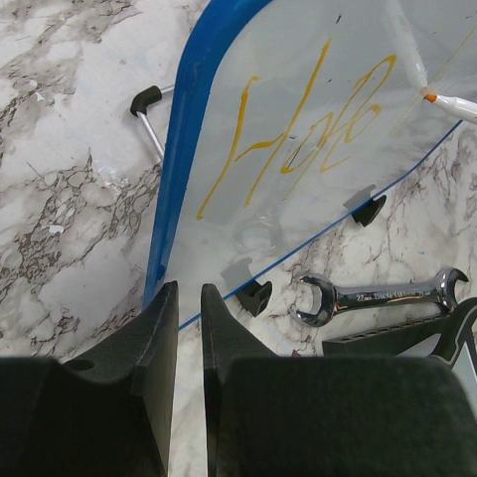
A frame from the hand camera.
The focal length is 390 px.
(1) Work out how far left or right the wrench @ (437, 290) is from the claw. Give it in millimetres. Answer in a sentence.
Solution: Compared with the fingertips, the wrench @ (437, 290) sits off to the side by 228 mm to the right.
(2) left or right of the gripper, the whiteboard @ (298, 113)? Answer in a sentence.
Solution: To line up with the whiteboard @ (298, 113), the gripper must shift right.
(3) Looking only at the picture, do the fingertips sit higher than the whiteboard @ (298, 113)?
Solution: No.
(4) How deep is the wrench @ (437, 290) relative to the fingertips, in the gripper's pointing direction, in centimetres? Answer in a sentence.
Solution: Measured along the approach axis, the fingertips are short of the wrench @ (437, 290) by 12.2 cm.
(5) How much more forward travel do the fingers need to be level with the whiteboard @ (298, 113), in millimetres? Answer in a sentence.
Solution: Along the gripper's pointing direction, the whiteboard @ (298, 113) lies ahead of the fingertips by 12 mm.
